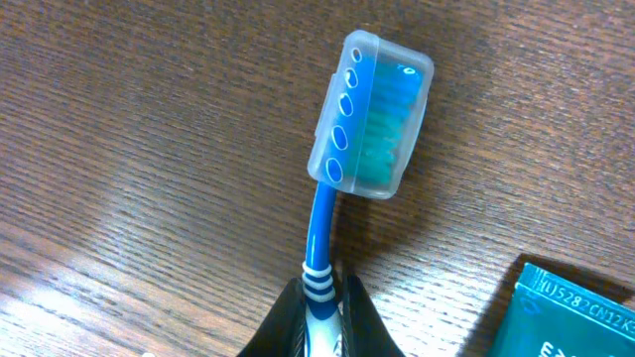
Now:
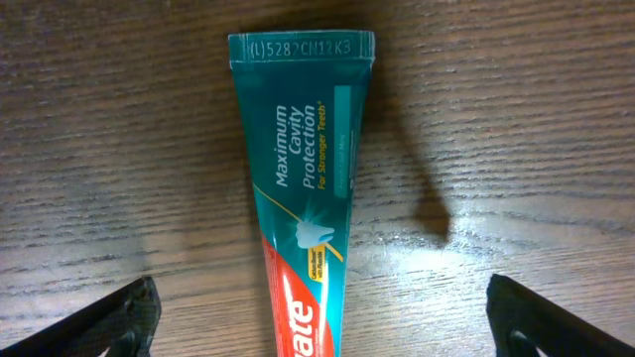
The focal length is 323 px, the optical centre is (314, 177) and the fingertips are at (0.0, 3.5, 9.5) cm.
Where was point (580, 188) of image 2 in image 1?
out of view
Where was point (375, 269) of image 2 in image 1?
out of view
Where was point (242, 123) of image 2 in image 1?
[503, 336]
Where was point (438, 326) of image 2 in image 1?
out of view
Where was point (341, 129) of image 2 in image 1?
out of view
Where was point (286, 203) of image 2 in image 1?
out of view
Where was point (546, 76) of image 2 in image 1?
out of view
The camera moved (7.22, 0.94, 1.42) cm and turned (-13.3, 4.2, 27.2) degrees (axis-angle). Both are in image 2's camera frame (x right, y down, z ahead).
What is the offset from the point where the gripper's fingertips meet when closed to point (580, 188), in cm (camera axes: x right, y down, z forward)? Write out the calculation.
Match in image 1: out of view, so can't triangulate
Depth by eye ≈ 10.6 cm
Right of the camera ≈ 8.9 cm
Down from the camera ≈ 0.4 cm
From the fingertips = (right, down, depth) - fingertips = (8.9, 0.4, 10.6) - (0.0, 3.5, 9.5) = (8.9, -3.1, 1.1) cm
If I closed now, would that point be between the fingertips? no
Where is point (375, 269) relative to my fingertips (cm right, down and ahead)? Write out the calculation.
Match in image 1: out of view, so can't triangulate
Depth by eye ≈ 11.3 cm
Right of the camera = (x - centre x) × depth / focal length = (375 - 314) × 11.3 / 323 = 2.1 cm
Down from the camera = (y - centre y) × depth / focal length = (269 - 177) × 11.3 / 323 = 3.2 cm
From the fingertips = (right, down, depth) - fingertips = (2.1, 3.2, 11.3) - (0.0, 3.5, 9.5) = (2.1, -0.3, 1.8) cm
If I closed now, would that point be between the fingertips? no
